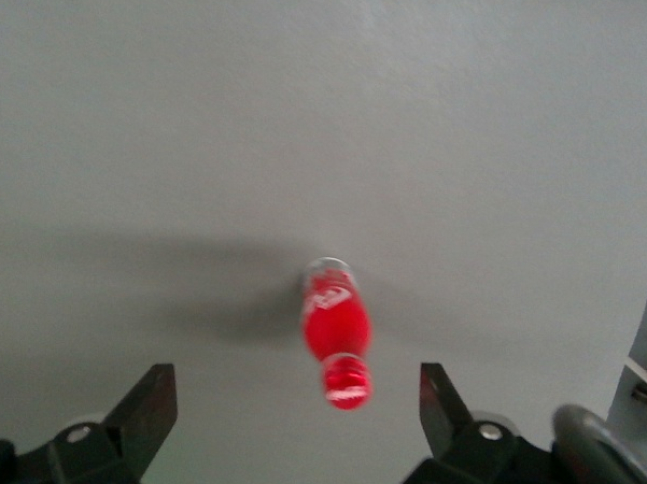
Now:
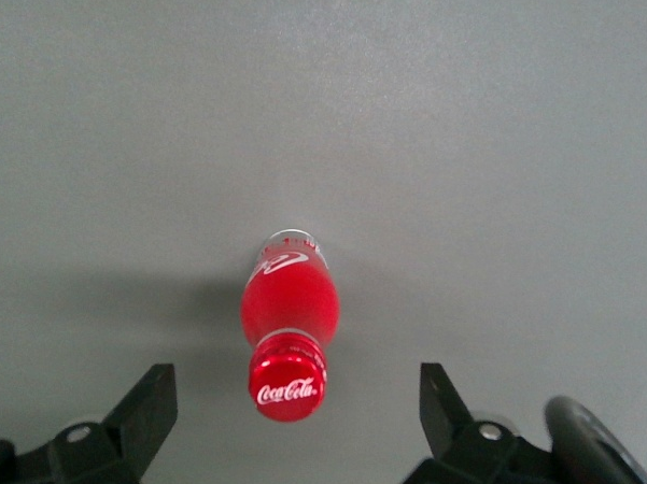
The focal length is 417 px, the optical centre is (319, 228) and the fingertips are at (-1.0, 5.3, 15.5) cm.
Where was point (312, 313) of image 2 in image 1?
[358, 340]
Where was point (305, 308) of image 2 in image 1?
[353, 336]
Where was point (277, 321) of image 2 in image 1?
[335, 346]
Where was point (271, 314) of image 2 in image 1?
[331, 341]
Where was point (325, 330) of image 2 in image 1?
[364, 350]
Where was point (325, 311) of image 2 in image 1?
[365, 336]
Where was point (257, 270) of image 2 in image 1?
[315, 303]
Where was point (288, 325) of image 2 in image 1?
[343, 350]
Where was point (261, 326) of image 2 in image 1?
[323, 348]
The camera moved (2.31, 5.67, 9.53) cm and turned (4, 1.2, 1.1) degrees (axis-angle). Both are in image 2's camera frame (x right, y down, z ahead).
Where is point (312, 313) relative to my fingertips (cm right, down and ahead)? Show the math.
In image 1: (358, 340)
Lens distortion: small
Corrected for the turn = (358, 340) rotated by (-4, -1.2, -1.1) degrees = (352, 371)
Parallax in y = 371 - 313 = 58 px
Pixels from centre = 371 - 228 = 143 px
Depth = (focal length · move down - pixels from centre · move ahead) / parallax = (417 · 5.67 - 143 · 9.53) / 58 = (2364.39 - 1362.79) / 58 = 1001.6 / 58 = 17.3 cm
Right of the camera = (x - centre x) · depth / focal length = (312 - 319) · 17.3 / 417 = -0.3 cm
Down from the camera = (y - centre y) · depth / focal length = (313 - 228) · 17.3 / 417 = 3.5 cm
Offset = (right, down, depth) - fingertips = (-0.3, 3.5, 17.3) - (-1.0, 5.3, 15.5) = (0.7, -1.8, 1.8) cm
Is that point where the fingertips would close? no
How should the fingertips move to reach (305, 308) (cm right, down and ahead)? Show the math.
In image 1: (353, 336)
Lens distortion: small
Corrected for the turn = (353, 336) rotated by (-4, -1.2, -1.1) degrees = (347, 367)
Parallax in y = 367 - 308 = 59 px
Pixels from centre = 367 - 228 = 139 px
Depth = (focal length · move down - pixels from centre · move ahead) / parallax = (417 · 5.67 - 139 · 9.53) / 59 = (2364.39 - 1324.67) / 59 = 1039.72 / 59 = 17.6 cm
Right of the camera = (x - centre x) · depth / focal length = (305 - 319) · 17.6 / 417 = -0.6 cm
Down from the camera = (y - centre y) · depth / focal length = (308 - 228) · 17.6 / 417 = 3.4 cm
Offset = (right, down, depth) - fingertips = (-0.6, 3.4, 17.6) - (-1.0, 5.3, 15.5) = (0.4, -1.9, 2.1) cm
Is that point where the fingertips would close? no
